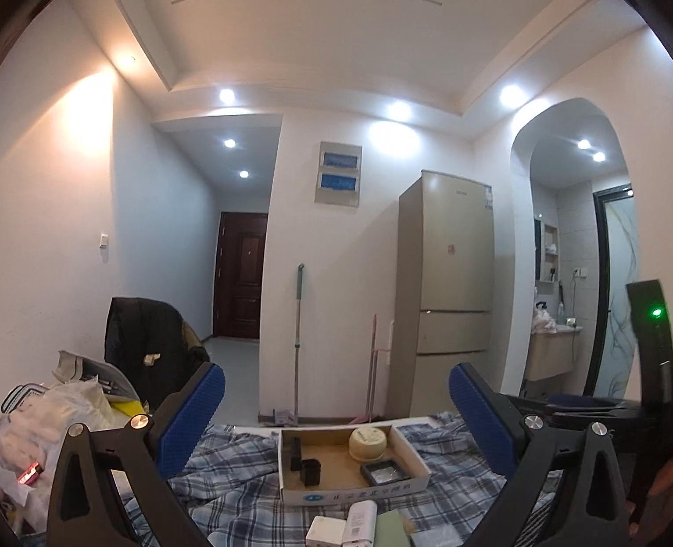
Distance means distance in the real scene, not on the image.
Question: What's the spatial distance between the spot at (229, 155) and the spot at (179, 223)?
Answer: approximately 1.00 m

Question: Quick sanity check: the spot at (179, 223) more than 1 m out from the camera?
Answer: yes

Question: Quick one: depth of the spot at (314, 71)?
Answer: approximately 1.57 m

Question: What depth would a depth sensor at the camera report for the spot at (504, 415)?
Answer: approximately 0.07 m

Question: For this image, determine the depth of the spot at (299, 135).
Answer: approximately 1.90 m

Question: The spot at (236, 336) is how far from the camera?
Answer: approximately 4.28 m

